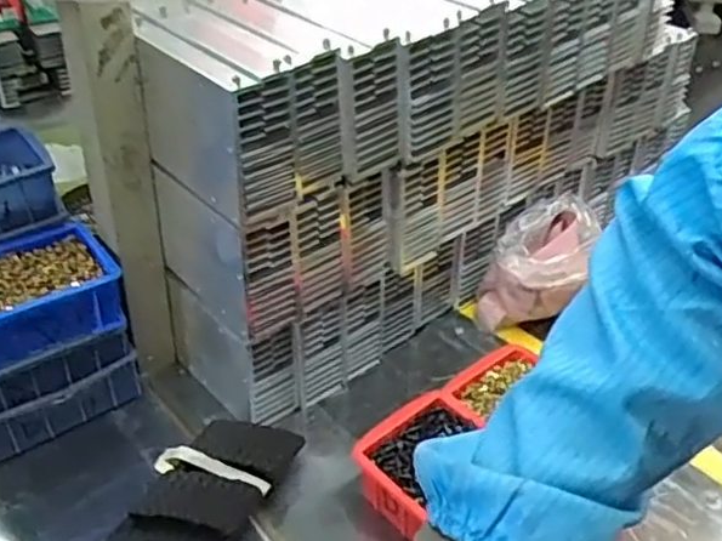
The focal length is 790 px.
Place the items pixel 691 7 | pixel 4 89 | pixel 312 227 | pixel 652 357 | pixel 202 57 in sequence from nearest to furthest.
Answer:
pixel 652 357 → pixel 202 57 → pixel 312 227 → pixel 4 89 → pixel 691 7

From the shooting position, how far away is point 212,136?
1.752 feet

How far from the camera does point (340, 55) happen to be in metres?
0.540

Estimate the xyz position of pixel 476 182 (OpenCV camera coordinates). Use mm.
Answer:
(104, -80, 714)

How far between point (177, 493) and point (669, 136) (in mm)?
705

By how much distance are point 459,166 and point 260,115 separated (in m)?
0.230

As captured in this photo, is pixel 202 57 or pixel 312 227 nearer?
pixel 202 57

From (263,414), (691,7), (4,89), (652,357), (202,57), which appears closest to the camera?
(652,357)

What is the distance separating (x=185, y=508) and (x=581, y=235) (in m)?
0.444

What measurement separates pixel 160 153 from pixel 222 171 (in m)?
0.097

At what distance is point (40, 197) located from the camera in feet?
2.145

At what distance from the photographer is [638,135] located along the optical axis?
89.5 centimetres

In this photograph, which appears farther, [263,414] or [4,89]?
[4,89]

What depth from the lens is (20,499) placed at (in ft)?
2.076

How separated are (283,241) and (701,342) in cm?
30.8

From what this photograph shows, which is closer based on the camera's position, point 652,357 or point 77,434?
point 652,357

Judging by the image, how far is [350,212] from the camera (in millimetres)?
625

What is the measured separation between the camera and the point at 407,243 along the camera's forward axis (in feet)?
2.231

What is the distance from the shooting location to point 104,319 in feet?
2.093

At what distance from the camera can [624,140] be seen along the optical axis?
34.69 inches

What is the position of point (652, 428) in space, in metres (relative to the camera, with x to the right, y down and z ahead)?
(0.140, 0.076, 0.381)

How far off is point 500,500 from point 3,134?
0.545 meters

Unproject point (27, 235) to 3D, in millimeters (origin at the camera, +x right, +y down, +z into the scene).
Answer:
(-283, -29, 658)
